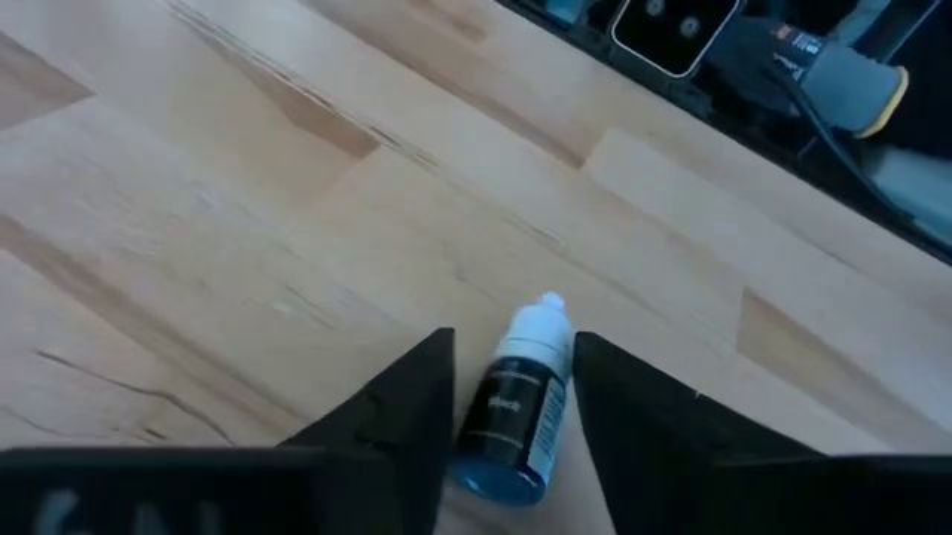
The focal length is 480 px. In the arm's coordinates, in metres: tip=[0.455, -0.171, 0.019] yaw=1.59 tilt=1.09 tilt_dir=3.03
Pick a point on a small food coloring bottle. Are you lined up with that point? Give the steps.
Small food coloring bottle: pixel (512, 409)
Going straight down, the gripper lands at: (524, 355)
Offset right in the image ≈ -0.007 m
Offset up in the image ≈ -0.019 m
Image right, in the arm's axes = (cos(yaw), sin(yaw)) = (cos(1.59), sin(1.59)) = (-0.019, 1.000)
Image up, in the arm's axes = (-sin(yaw), cos(yaw)) = (-1.000, -0.019)
Move = offset right × image right + offset up × image up = -0.007 × (-0.019, 1.000) + (-0.019) × (-1.000, -0.019) = (0.019, -0.007) m
New position = tip + move = (0.455, -0.171) + (0.019, -0.007) = (0.474, -0.178) m
Length of the move = √(0.019² + (-0.007)²) = 0.02025 m
Lined up (within 0.02 m)? 0.02025 ≥ 0.02, so no
